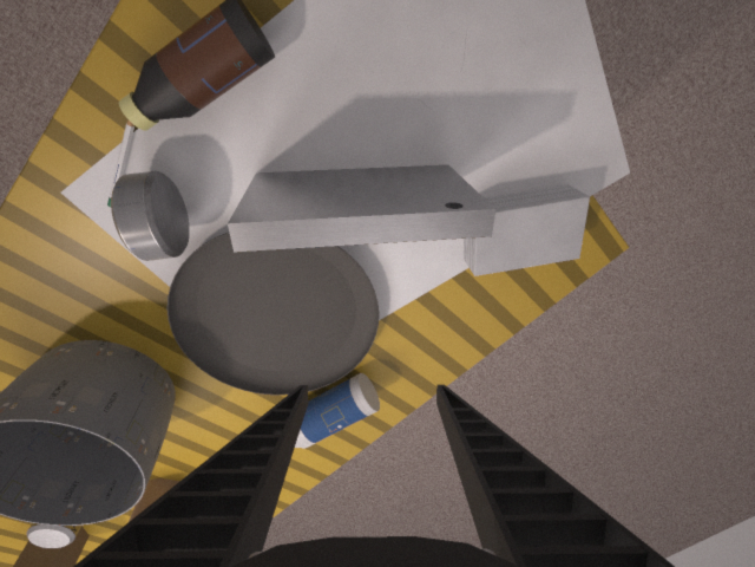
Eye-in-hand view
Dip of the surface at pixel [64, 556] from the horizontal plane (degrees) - 90 deg
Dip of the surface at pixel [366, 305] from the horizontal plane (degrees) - 21 deg
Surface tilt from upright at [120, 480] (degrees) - 2 deg
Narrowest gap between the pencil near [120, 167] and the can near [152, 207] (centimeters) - 2.0 centimeters
